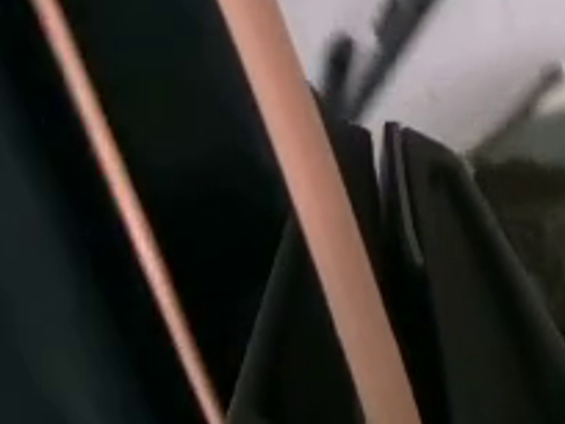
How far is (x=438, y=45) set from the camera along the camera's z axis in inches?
49.79

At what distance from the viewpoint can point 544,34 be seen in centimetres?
128.5

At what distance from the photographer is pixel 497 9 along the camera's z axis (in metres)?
1.287

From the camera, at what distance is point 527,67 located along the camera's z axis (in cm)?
127.2

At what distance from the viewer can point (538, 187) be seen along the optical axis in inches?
42.94
